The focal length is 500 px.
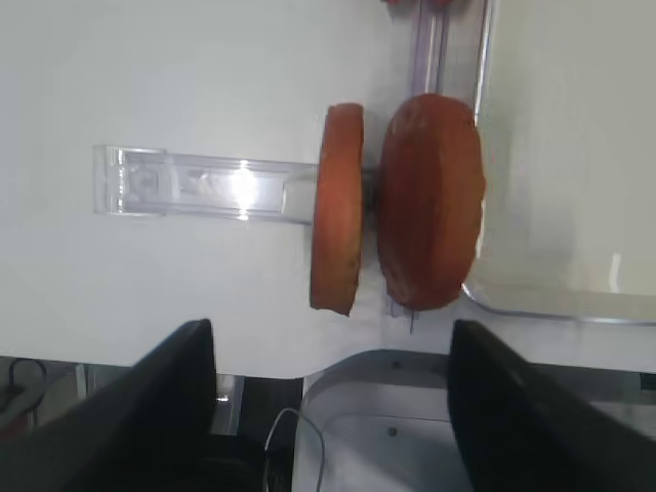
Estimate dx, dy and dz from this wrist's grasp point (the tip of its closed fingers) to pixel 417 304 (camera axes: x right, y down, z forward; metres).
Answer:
(0.037, 0.007, 0.093)

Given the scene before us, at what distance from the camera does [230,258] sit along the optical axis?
0.29 m

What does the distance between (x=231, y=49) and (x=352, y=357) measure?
18.7cm

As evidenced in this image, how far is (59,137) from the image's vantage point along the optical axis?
282 mm

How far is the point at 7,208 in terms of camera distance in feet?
0.95

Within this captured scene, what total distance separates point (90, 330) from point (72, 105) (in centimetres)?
13.0

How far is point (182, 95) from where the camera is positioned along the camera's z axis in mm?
276

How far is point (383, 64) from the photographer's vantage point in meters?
0.27

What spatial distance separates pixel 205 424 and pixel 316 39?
21.4cm

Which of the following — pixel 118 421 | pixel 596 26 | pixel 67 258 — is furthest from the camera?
pixel 67 258

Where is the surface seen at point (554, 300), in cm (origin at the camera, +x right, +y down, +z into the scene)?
(12.2, 4.2, 27.5)

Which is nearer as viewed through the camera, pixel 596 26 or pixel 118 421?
pixel 118 421

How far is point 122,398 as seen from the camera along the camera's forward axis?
3.22 inches

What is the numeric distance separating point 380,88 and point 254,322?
0.15 meters

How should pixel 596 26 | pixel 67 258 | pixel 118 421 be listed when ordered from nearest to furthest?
pixel 118 421 < pixel 596 26 < pixel 67 258

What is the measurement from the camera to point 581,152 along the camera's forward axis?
0.27 m

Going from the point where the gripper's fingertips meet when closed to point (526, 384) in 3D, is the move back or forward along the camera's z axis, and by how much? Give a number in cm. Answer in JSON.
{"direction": "back", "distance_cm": 3.5}

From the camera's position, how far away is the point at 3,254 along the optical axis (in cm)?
29.5

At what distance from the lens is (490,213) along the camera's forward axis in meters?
0.28

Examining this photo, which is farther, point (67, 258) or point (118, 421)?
point (67, 258)

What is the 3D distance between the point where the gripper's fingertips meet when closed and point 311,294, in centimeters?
7.6

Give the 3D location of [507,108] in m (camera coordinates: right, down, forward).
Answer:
(0.096, -0.062, 0.271)

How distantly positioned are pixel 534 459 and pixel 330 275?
116 millimetres

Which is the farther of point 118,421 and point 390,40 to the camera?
point 390,40

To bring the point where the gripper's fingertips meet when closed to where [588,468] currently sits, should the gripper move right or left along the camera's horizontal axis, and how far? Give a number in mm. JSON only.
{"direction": "right", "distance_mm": 31}

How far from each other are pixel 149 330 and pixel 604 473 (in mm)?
276

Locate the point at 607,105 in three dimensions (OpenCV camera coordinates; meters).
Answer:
(0.147, -0.063, 0.268)
